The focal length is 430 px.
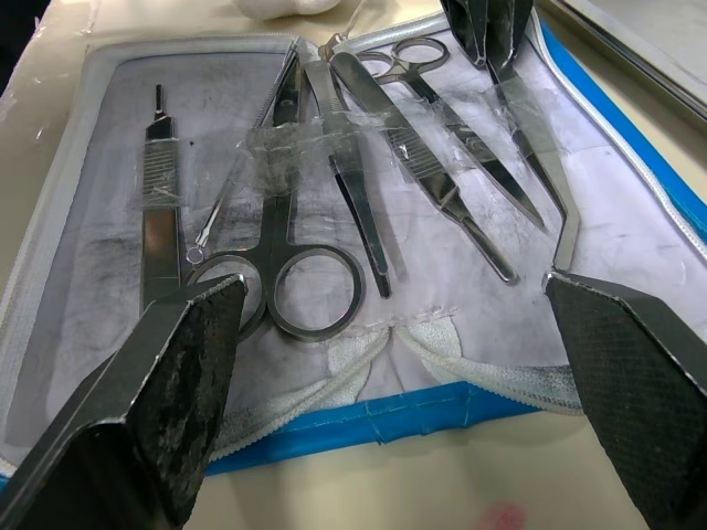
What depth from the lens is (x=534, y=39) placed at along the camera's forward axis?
0.560 feet

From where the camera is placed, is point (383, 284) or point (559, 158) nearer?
point (383, 284)

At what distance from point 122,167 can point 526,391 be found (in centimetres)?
13.0

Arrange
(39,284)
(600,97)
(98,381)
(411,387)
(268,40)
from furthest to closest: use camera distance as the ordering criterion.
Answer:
1. (268,40)
2. (600,97)
3. (39,284)
4. (411,387)
5. (98,381)

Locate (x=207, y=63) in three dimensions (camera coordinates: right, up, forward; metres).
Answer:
(-0.060, 0.079, 0.175)

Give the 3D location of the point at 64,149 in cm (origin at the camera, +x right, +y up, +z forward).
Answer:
(-9.4, 3.5, 13.9)

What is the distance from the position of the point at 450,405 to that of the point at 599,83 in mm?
136

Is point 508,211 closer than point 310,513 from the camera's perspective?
No

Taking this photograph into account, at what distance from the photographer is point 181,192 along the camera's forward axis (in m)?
0.127

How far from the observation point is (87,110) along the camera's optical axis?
152mm

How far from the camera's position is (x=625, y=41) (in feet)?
0.562

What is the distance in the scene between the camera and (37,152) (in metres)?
0.147

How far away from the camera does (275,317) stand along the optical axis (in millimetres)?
96

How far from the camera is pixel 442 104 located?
0.148 metres

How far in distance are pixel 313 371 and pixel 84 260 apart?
6.9cm

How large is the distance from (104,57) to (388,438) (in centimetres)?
18.0

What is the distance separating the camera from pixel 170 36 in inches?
8.04

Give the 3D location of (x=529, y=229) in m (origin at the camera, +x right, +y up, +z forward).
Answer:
(0.045, 0.008, 0.112)

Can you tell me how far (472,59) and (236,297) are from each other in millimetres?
131

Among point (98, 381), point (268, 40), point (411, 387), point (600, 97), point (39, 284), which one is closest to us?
point (98, 381)

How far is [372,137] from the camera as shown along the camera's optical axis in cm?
13.9

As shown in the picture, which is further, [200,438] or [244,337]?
[244,337]

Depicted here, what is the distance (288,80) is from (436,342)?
4.50 inches
